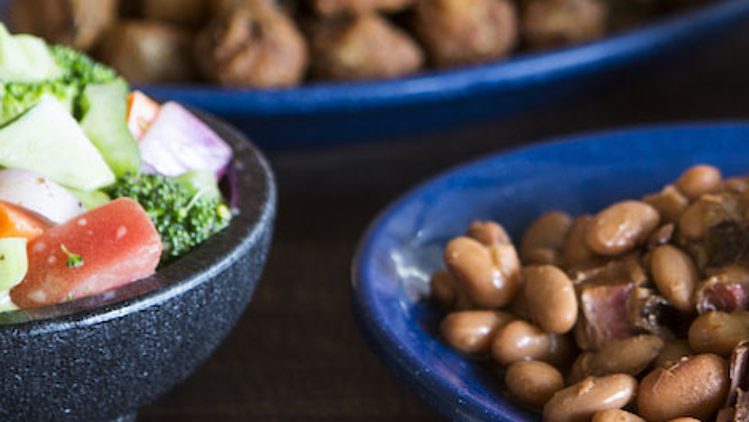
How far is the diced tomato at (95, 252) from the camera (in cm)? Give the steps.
Edges: (10, 292), (160, 236)
True size ≈ 2.7 cm
Size in pixels = √((160 - 10)² + (292 - 236)²) = 160 px
Focal length ≈ 3980 px
Distance = focal length × true size / size in pixels = 3980 × 2.7 / 160 = 67.2 cm
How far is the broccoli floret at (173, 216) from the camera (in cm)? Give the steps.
Edges: (126, 175), (184, 254)
True size ≈ 1.7 cm
Size in pixels = √((184 - 126)² + (254 - 175)²) = 98 px
Distance = focal length × true size / size in pixels = 3980 × 1.7 / 98 = 69.0 cm
